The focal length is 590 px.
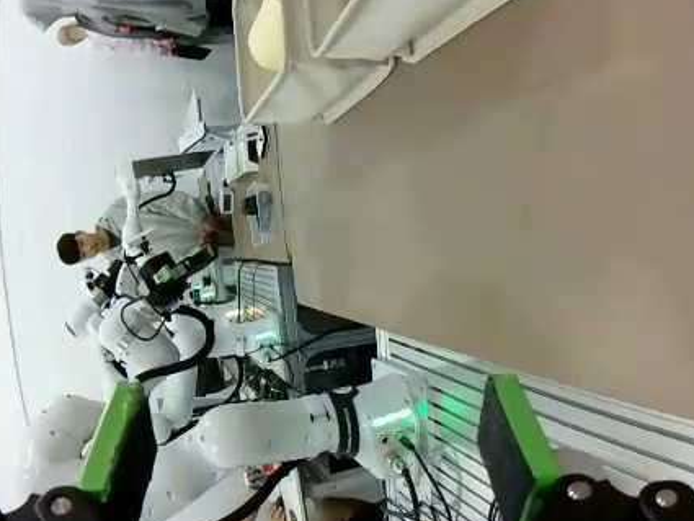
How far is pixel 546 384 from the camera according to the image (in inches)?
27.54

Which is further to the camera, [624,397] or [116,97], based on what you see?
[116,97]

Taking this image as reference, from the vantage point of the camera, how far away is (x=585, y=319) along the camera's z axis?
425 mm

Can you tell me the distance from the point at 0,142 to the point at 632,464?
513.3cm

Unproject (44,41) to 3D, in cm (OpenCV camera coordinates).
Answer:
(-266.3, -192.6, 450.9)

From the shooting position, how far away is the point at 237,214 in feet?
8.984

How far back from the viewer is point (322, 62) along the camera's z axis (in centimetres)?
63.2

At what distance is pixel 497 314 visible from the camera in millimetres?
537

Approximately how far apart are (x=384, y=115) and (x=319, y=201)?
304mm

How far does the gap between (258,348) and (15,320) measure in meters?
3.128

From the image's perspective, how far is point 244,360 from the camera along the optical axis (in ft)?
7.454

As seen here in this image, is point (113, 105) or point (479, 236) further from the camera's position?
point (113, 105)

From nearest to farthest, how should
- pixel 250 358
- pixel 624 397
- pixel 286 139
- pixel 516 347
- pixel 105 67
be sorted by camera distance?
pixel 624 397 → pixel 516 347 → pixel 286 139 → pixel 250 358 → pixel 105 67

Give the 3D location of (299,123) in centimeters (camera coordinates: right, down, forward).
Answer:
(-8.5, -24.9, 105.3)

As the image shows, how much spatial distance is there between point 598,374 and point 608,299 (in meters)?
0.060

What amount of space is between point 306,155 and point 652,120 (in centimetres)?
75.2

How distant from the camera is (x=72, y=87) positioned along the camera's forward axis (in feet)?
15.130

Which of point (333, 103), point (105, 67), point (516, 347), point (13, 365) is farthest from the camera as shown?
point (105, 67)

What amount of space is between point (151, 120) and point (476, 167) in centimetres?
478.9

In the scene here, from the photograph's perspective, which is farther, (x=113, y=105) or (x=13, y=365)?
(x=113, y=105)

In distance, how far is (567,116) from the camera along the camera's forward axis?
1.361 ft

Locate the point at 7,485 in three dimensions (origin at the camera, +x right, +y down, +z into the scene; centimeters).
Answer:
(-277.1, 188.2, 406.7)

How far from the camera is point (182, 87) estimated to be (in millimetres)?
4922
